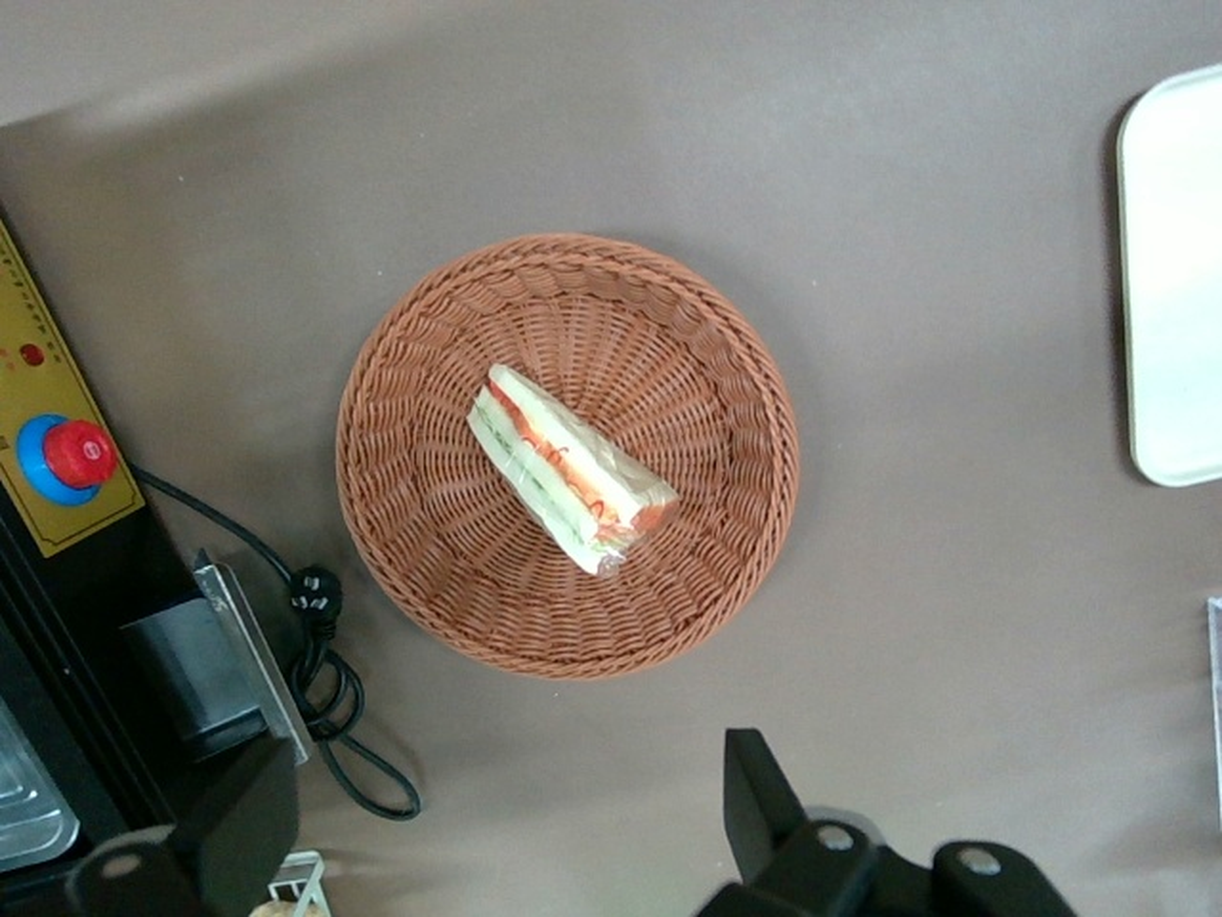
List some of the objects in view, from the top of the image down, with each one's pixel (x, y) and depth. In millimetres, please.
- white tray: [1169, 148]; 462 mm
- brown wicker basket: [629, 337]; 488 mm
- wrapped sandwich: [594, 499]; 419 mm
- black power cable: [316, 595]; 518 mm

